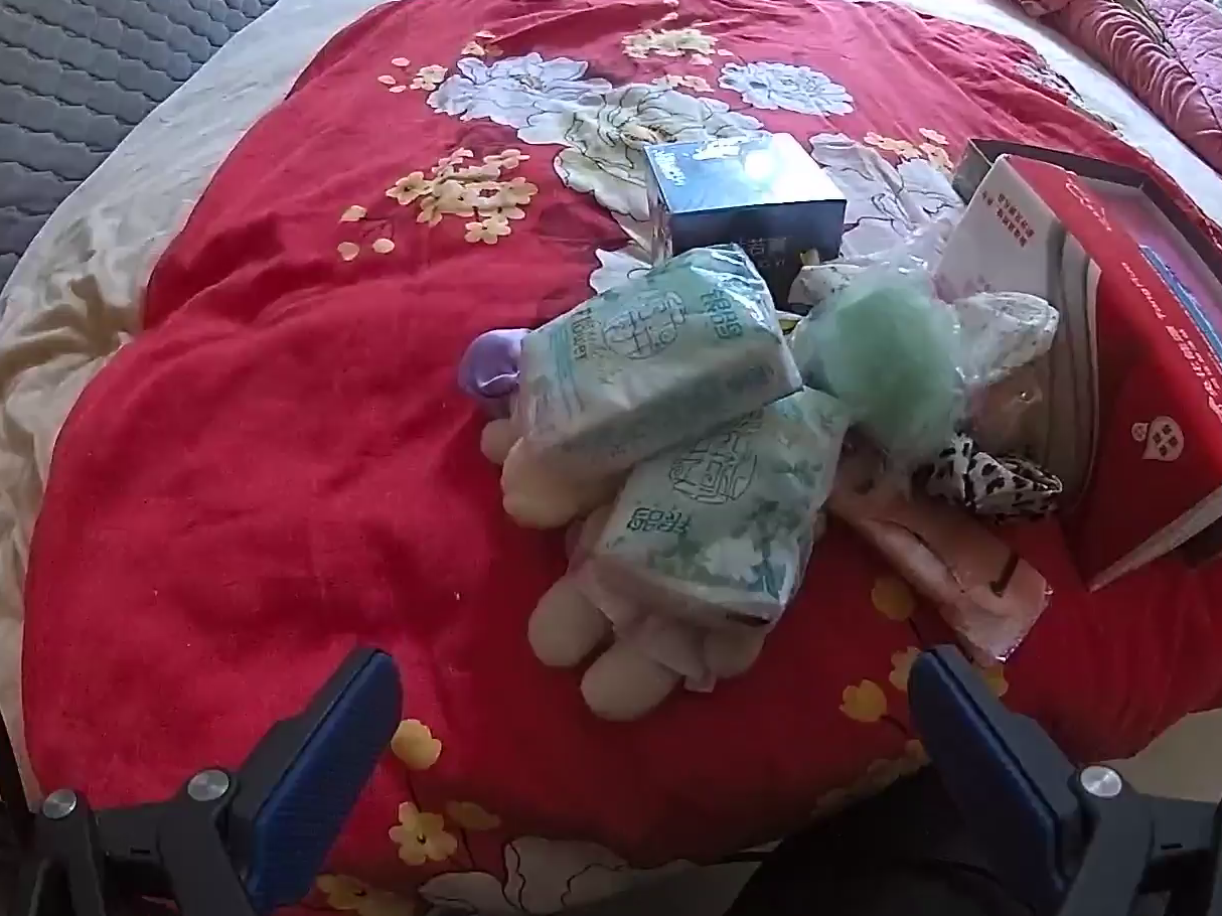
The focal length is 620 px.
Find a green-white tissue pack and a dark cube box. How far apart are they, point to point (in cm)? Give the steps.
Green-white tissue pack: at (673, 354), depth ≈ 16.0 cm
Dark cube box: at (752, 190), depth ≈ 23.1 cm
Offset across the image ≈ 9.0 cm
Depth offset = 23.1 − 16.0 = 7.1 cm
Distance = √(offset across the image² + depth offset²) = √(9.0² + 7.1²) = 11.5 cm
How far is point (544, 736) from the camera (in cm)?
18.2
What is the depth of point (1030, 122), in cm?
42.6
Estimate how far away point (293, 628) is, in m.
0.19
